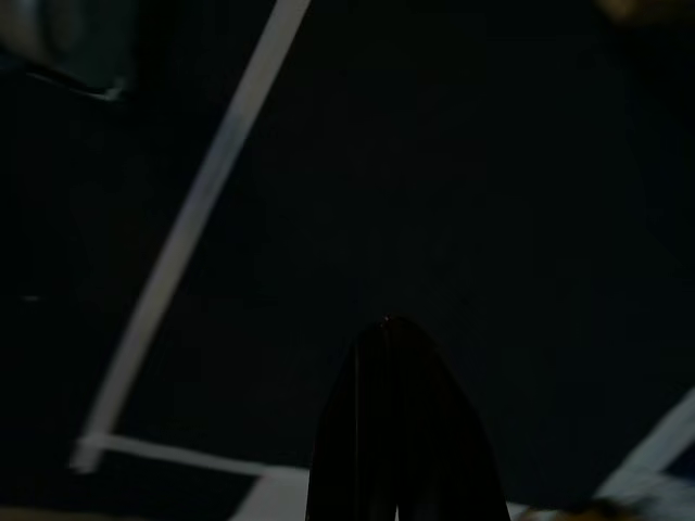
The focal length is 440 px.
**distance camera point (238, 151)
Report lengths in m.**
0.555

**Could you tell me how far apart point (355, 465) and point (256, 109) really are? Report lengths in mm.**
531

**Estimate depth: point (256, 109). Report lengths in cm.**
54.2

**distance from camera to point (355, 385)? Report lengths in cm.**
8.1

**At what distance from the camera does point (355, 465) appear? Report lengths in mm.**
70

